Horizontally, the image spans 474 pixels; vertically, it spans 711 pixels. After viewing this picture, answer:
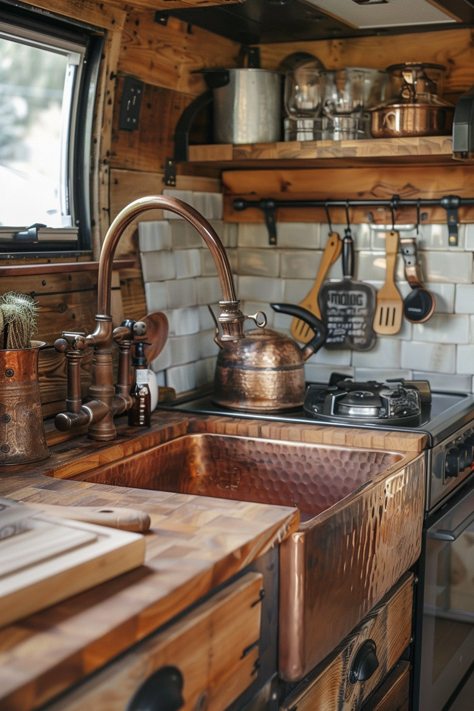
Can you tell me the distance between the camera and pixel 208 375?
2.79 metres

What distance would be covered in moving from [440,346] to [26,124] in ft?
4.86

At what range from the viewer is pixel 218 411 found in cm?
229

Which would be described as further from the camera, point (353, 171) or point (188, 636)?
point (353, 171)

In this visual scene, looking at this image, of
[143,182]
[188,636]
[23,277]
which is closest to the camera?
[188,636]

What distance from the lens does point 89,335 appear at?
193 centimetres

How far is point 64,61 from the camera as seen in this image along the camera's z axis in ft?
6.81

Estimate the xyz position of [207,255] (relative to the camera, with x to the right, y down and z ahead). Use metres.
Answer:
(-0.10, -0.33, 2.78)

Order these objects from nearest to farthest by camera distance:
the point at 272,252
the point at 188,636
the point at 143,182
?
1. the point at 188,636
2. the point at 143,182
3. the point at 272,252

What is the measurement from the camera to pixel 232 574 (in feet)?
3.88

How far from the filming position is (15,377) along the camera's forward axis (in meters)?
1.63

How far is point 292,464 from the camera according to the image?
2.13m

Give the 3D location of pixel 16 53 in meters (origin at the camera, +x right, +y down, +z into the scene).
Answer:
(-0.50, -0.69, 1.91)

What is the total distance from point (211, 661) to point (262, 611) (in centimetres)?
22

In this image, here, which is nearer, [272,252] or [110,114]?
[110,114]

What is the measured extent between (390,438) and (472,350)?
0.79 meters

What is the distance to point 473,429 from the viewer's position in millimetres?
2449

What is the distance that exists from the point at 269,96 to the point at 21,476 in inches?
60.7

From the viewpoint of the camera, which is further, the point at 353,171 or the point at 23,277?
the point at 353,171

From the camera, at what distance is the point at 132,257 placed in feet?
7.86

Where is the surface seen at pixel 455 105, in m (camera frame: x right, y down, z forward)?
(0.67, -0.77, 2.55)

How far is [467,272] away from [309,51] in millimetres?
907

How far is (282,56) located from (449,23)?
57 cm
